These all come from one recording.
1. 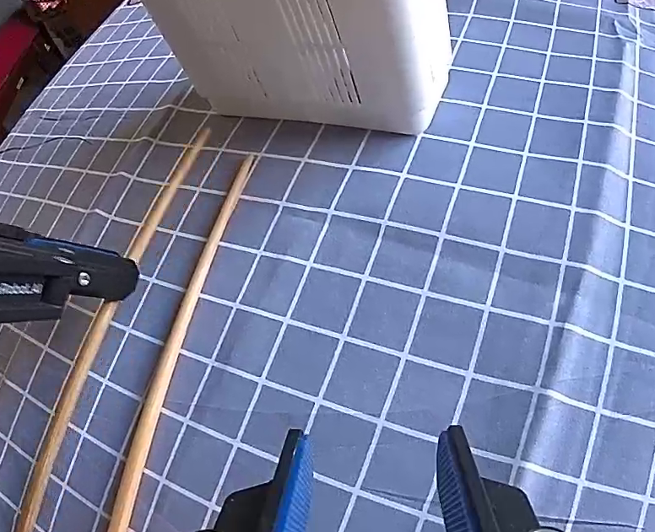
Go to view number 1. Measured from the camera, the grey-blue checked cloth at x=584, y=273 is 190mm away.
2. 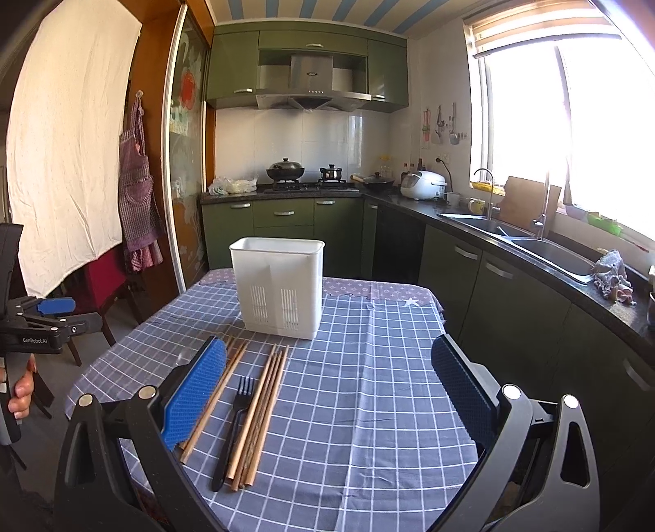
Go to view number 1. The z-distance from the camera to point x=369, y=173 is 243mm.
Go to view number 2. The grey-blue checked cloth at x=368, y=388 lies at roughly 318mm from the camera.
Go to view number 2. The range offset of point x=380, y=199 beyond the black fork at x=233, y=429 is 1383mm.
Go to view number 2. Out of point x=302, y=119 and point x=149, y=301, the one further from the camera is point x=302, y=119.
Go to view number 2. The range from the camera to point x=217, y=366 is 99mm.
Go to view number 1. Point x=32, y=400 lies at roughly 236mm from the camera.
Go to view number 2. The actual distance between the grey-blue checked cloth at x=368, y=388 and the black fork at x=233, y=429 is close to 188mm.
